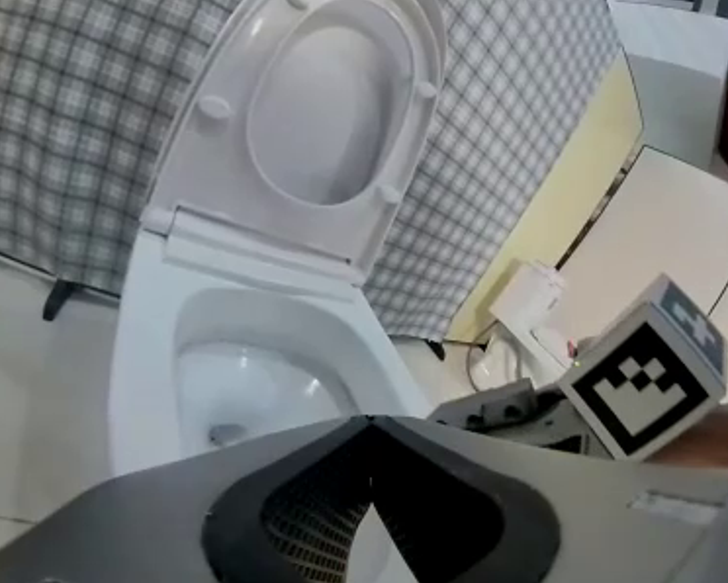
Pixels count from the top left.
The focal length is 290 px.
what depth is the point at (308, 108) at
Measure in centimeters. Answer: About 40.2 centimeters.
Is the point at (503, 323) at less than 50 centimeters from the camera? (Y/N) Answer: N.
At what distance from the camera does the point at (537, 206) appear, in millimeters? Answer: About 1195 millimeters.
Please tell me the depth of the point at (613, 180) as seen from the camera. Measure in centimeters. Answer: About 146.8 centimeters.
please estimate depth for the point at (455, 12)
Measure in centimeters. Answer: About 54.8 centimeters.
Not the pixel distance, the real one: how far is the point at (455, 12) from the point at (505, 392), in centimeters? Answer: About 86.1 centimeters.
